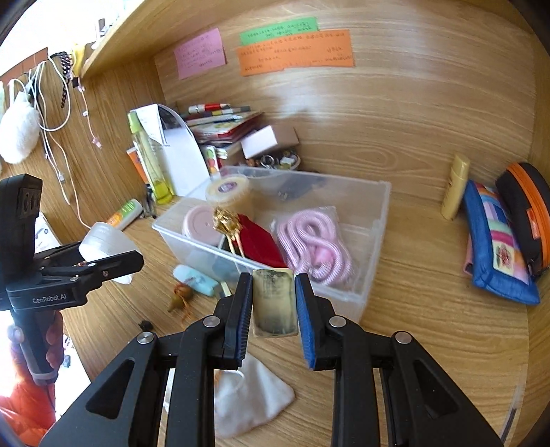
Q: Depth of the spot at (x=373, y=195) from the viewer?
A: ~24.8 centimeters.
Q: Distance of the spot at (x=338, y=196) from the lens?
A: ~27.8 centimeters.
Q: Looking at this photo, what's the depth of the spot at (x=406, y=299)?
A: ~19.6 centimeters.
